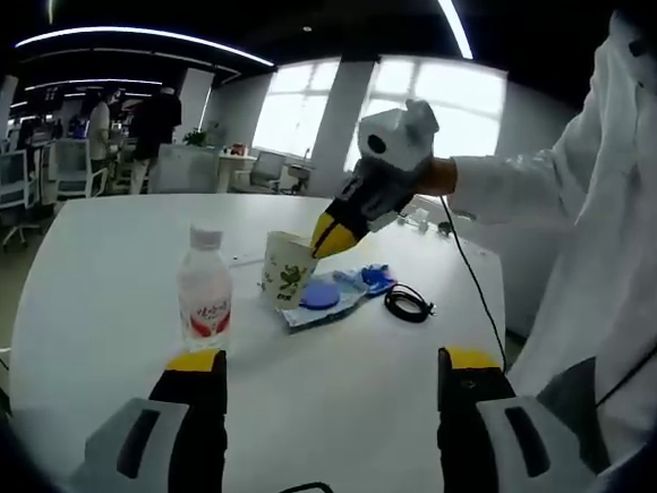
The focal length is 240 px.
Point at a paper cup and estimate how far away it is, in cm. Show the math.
Location: (291, 263)
Edge pixels: (263, 267), (311, 274)
Size in the image = sqrt((311 - 263)^2 + (274 - 267)^2) = 49 px
True size ≈ 5.5 cm
Distance = focal length * true size / size in the image = 240 * 5.5 / 49 = 26.9 cm
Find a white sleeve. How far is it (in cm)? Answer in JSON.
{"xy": [532, 189], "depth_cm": 24.0}
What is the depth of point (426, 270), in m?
0.784
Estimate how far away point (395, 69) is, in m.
2.397
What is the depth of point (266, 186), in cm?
301.6
